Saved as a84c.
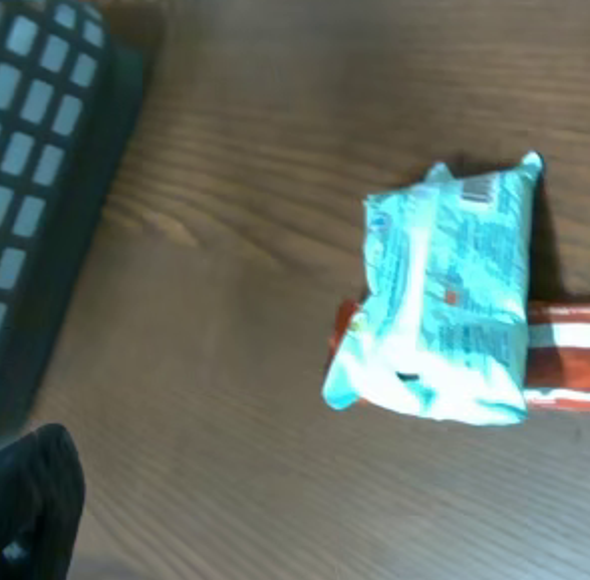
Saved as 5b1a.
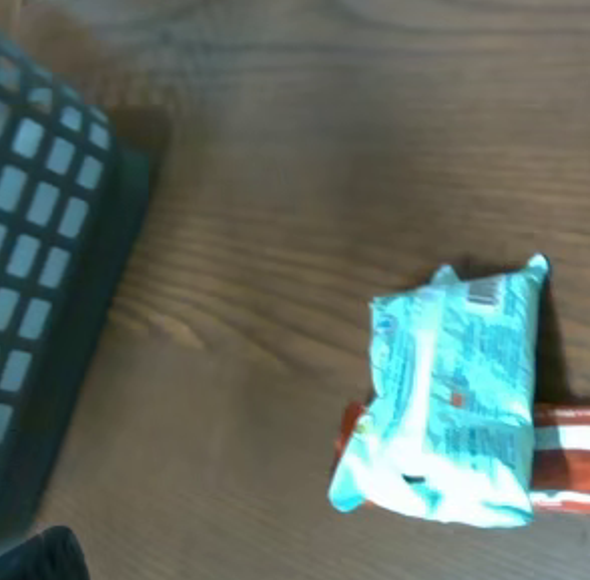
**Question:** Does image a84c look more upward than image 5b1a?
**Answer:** No

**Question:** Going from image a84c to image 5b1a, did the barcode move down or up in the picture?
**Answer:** Down

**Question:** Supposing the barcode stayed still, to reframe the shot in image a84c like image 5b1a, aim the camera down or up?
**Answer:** Up

